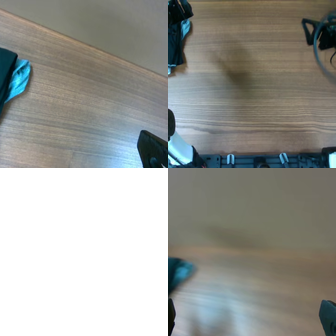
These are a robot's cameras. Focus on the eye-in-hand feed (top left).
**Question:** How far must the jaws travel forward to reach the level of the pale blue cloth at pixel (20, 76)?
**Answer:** It's 8.6 inches.

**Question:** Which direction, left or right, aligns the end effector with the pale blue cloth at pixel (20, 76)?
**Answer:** left

